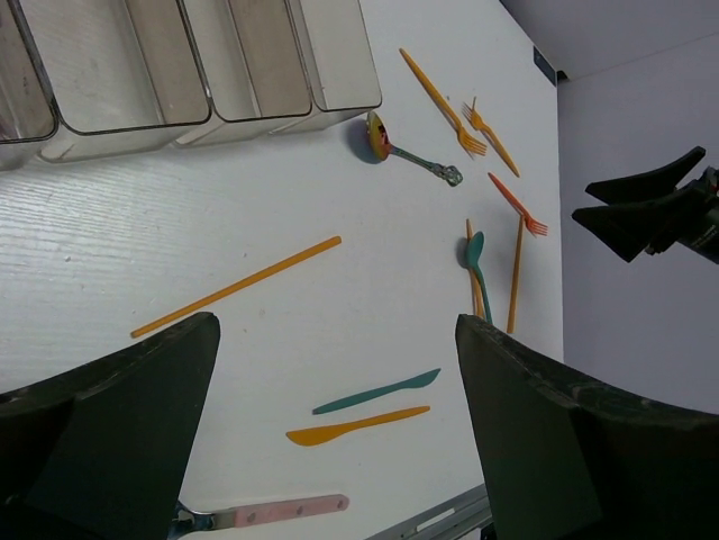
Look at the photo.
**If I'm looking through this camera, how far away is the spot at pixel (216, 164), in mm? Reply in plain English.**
Around 315 mm.

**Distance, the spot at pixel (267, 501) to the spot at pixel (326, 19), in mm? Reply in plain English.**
Roughly 390 mm in a straight line.

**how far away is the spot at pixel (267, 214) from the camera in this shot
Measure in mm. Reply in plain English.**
345 mm from the camera.

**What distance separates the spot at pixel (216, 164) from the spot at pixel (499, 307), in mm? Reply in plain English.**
About 444 mm, straight-line.

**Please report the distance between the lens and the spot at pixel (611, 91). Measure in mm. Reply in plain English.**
Approximately 837 mm.

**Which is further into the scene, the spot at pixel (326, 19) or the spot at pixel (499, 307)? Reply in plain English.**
The farther one is the spot at pixel (499, 307).

